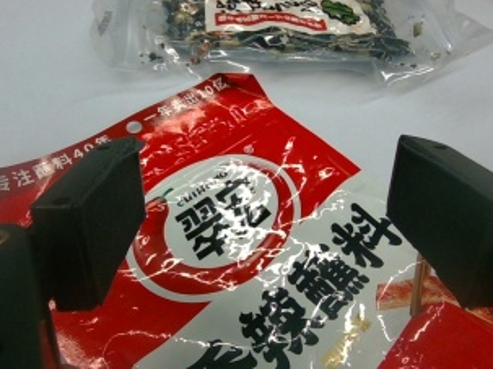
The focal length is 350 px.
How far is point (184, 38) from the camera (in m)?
0.227
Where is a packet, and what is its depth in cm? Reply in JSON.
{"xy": [381, 28], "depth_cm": 25.1}
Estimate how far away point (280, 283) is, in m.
0.144
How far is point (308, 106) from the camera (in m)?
0.219
